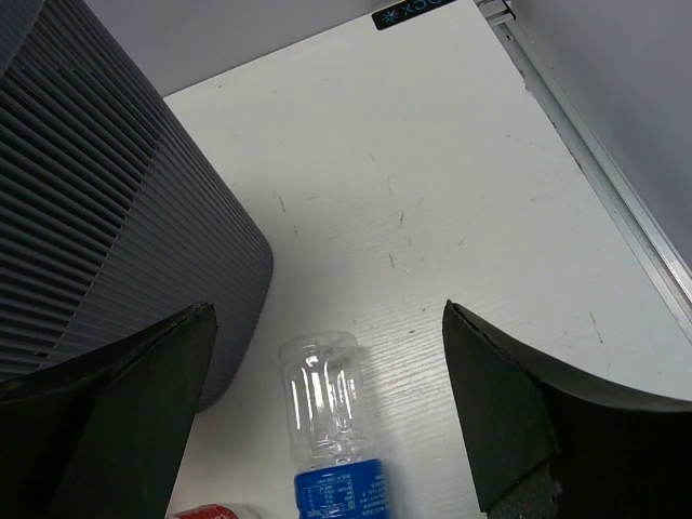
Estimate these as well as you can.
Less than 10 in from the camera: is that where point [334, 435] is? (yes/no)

No.

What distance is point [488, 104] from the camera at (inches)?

Around 16.9 in.

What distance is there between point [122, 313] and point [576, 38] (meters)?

Around 0.479 m.

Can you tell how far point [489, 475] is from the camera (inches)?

Around 4.1 in.

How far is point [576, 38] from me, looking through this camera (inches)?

Around 16.7 in.

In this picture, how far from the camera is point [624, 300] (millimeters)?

Around 329 mm.

